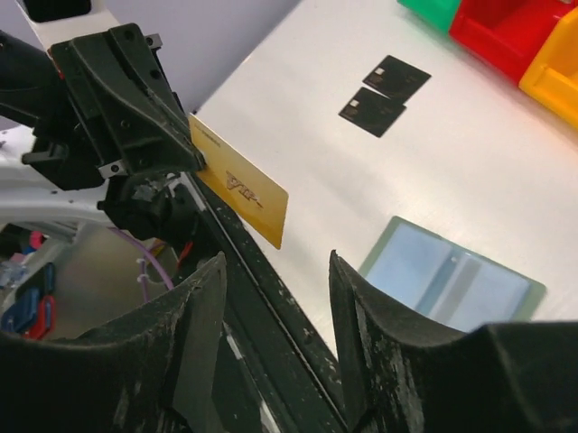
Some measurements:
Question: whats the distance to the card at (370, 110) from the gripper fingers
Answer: 39.2 centimetres

